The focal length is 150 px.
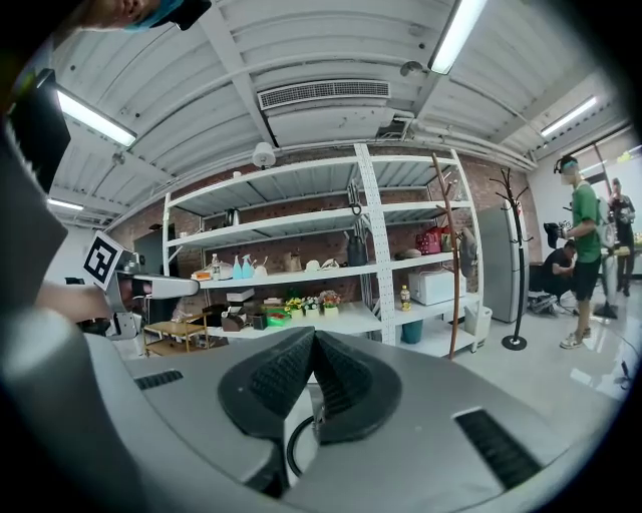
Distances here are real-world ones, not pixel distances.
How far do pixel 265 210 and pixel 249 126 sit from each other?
1.159m

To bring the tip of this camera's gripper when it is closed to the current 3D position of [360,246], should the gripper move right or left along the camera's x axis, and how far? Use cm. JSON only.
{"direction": "right", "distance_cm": 32.3}

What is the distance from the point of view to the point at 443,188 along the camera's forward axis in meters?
0.761

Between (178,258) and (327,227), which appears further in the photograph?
(178,258)

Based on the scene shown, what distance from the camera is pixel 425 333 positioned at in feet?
4.341

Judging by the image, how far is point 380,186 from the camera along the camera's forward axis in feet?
5.244

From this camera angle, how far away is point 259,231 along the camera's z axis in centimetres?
137.4

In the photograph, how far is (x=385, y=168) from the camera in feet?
3.936

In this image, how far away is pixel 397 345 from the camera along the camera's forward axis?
4.136 ft

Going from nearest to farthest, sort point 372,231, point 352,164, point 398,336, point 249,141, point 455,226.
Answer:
point 372,231, point 352,164, point 398,336, point 455,226, point 249,141

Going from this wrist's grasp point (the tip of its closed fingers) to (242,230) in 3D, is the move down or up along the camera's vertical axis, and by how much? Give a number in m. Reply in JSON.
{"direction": "up", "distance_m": 0.248}

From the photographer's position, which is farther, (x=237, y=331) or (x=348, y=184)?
(x=348, y=184)

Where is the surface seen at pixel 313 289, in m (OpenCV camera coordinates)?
(-0.036, 0.373, 1.698)

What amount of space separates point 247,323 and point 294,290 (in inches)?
20.50

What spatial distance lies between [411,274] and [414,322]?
449 millimetres

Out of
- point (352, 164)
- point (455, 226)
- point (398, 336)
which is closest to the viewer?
point (352, 164)

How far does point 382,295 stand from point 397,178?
1.235 metres

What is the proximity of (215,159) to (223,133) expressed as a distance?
610 millimetres

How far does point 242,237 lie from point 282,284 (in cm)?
68.1

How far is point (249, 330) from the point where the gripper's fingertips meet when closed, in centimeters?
126.6

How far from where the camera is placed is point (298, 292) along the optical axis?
1432 mm

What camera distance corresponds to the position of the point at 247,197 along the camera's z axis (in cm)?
149.2

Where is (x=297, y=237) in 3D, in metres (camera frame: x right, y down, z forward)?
(-0.219, -0.210, 1.715)

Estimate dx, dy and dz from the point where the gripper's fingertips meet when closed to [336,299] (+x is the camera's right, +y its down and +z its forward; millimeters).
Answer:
(177, 313, 1155)

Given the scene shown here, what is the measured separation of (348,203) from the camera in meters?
1.683

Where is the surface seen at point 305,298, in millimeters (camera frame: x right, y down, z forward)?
(-101, 379, 1341)

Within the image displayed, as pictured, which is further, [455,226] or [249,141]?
[249,141]
